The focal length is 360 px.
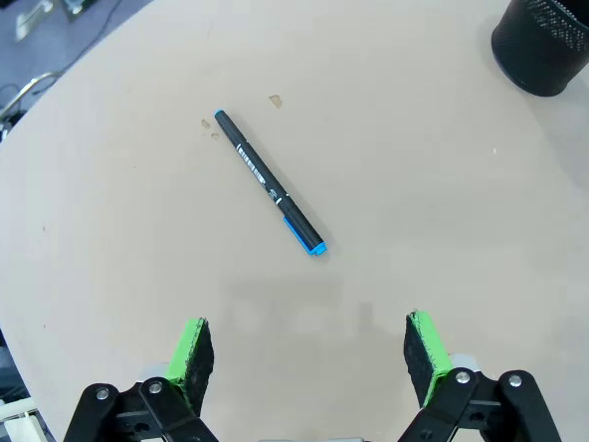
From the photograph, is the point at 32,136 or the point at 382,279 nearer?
the point at 382,279

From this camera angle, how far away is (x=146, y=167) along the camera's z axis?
0.879 feet

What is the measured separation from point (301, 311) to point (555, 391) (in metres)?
0.206

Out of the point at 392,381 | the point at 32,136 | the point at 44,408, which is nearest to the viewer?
the point at 392,381

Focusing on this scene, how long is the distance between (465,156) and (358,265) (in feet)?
0.358

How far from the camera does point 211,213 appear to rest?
0.832 ft

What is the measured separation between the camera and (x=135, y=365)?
24.3cm

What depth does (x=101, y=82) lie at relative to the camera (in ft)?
0.950

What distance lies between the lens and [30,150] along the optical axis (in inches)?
11.45

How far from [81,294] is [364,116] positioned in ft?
0.868

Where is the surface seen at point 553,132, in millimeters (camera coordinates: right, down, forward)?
(205, -70, 227)

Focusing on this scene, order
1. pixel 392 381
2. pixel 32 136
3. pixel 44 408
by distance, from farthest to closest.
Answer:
1. pixel 32 136
2. pixel 44 408
3. pixel 392 381

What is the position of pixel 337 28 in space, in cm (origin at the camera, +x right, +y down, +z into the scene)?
(3.5, -15.8, 26.5)

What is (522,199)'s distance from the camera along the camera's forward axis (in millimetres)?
224

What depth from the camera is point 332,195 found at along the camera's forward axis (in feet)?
0.801

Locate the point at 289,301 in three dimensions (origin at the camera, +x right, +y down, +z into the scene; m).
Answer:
(-0.004, 0.053, 0.236)

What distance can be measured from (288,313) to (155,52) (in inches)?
9.90

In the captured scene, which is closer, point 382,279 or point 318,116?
point 382,279

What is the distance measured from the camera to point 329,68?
26.1 cm

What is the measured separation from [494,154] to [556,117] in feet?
0.245

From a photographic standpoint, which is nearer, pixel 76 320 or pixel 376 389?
pixel 376 389

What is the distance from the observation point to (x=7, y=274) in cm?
27.4

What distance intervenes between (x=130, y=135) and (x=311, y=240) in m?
0.175
